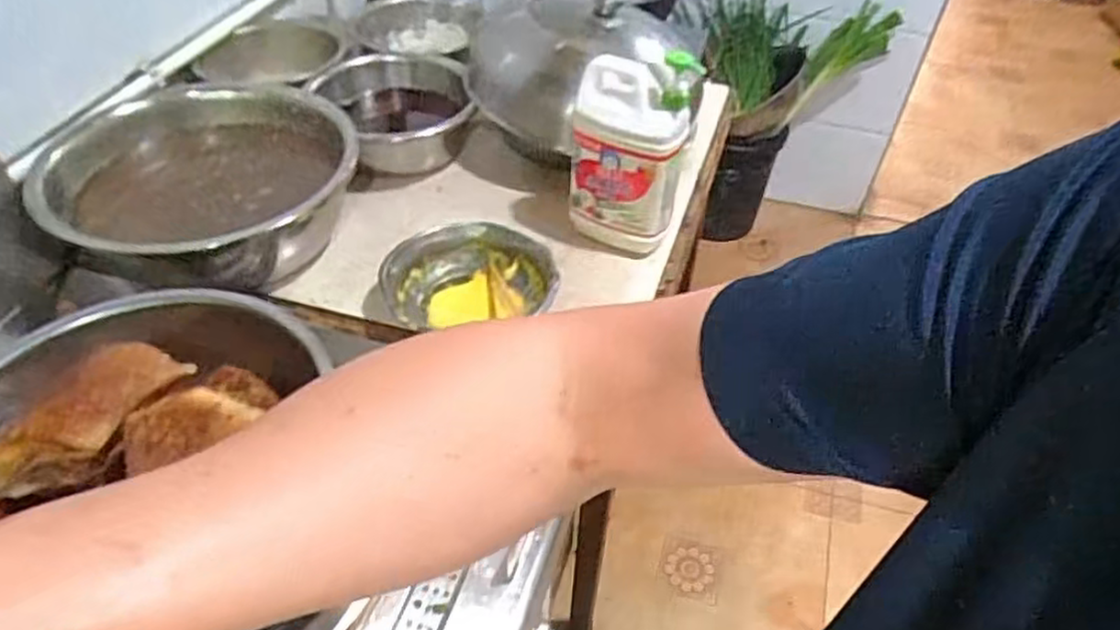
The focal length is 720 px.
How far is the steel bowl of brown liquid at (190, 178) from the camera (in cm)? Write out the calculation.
Edges: (21, 190), (348, 190)
Real size ≈ 45.5 cm
Size in pixels = 348 - 21 = 327 px
Depth = focal length * real size / size in pixels = 720 * 45.5 / 327 = 100.2 cm
